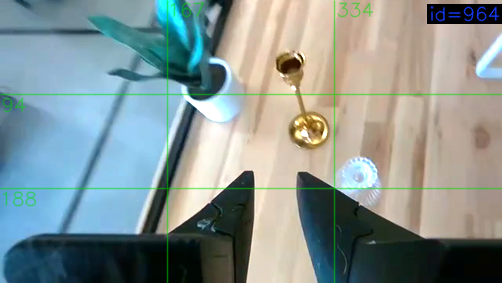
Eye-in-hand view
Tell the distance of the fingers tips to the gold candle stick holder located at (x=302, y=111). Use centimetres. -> ~26.9 cm
